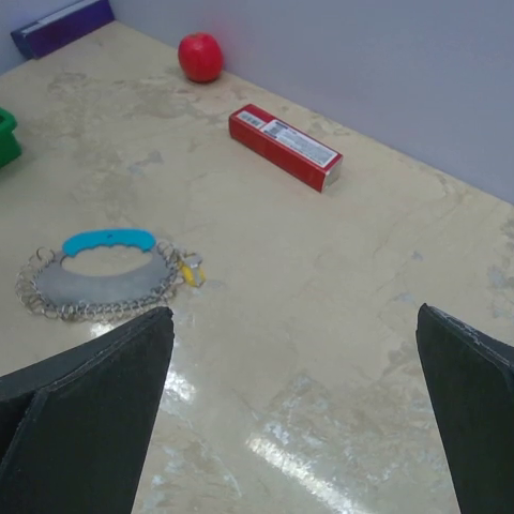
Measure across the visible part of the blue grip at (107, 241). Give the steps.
True size ≈ 11.8 cm
Edge pixels: (63, 244), (155, 238)
Size in pixels = √((155 − 63)² + (244 − 238)²) = 92 px
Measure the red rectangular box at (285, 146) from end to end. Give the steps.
True size ≈ 19.5 cm
Edge pixels: (230, 115), (338, 177)
Size in pixels = √((338 − 230)² + (177 − 115)²) = 125 px
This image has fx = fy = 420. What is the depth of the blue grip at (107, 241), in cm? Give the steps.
Distance from the camera = focal length × true size / size in pixels = 420 × 11.8 / 92 = 53.9 cm
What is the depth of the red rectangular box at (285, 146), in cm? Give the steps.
Distance from the camera = focal length × true size / size in pixels = 420 × 19.5 / 125 = 65.5 cm
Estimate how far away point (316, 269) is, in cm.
55.8
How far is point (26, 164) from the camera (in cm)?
61.9
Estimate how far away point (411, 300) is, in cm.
54.2
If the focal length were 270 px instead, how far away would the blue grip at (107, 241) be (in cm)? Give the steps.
Distance from the camera = focal length × true size / size in pixels = 270 × 11.8 / 92 = 34.6 cm
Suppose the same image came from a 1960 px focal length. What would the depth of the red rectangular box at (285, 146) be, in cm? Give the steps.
Distance from the camera = focal length × true size / size in pixels = 1960 × 19.5 / 125 = 305.8 cm
